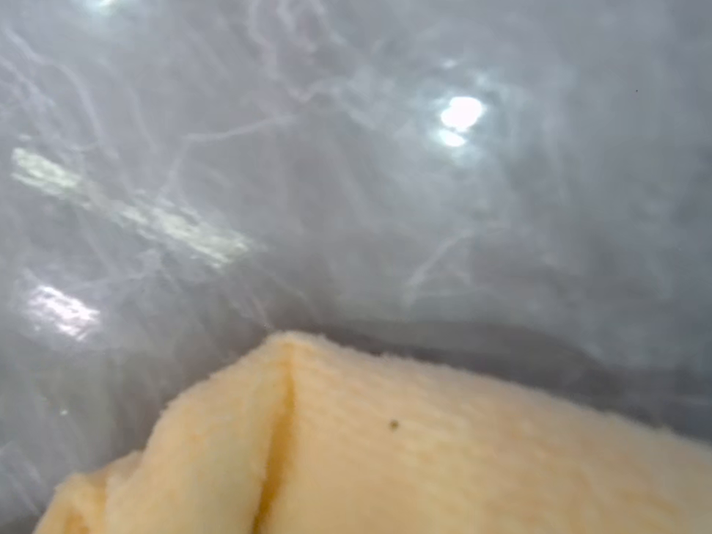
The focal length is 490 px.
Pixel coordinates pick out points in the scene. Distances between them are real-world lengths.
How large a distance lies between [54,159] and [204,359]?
46 millimetres

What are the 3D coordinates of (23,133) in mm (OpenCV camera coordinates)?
(-62, -24, 81)

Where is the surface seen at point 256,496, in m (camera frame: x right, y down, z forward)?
(-0.015, 0.033, 0.073)

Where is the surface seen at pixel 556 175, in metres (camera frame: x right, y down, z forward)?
(0.029, -0.013, 0.087)

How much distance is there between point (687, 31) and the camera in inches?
3.29

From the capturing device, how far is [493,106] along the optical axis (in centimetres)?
8.4

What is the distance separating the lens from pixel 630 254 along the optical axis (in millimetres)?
91

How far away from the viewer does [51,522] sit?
7.2 centimetres

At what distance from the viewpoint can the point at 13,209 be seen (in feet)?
0.276

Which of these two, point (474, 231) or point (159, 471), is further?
point (474, 231)

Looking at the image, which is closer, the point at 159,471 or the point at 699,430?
the point at 159,471

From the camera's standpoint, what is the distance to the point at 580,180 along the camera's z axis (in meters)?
0.088

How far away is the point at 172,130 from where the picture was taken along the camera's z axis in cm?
8.2

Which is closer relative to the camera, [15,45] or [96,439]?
[15,45]

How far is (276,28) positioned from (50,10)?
40 millimetres

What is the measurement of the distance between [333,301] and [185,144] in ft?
0.122

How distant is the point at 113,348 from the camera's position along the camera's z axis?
0.302 ft

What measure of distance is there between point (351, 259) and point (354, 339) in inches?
0.55

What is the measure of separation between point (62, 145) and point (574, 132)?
85 millimetres

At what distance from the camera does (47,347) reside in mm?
92
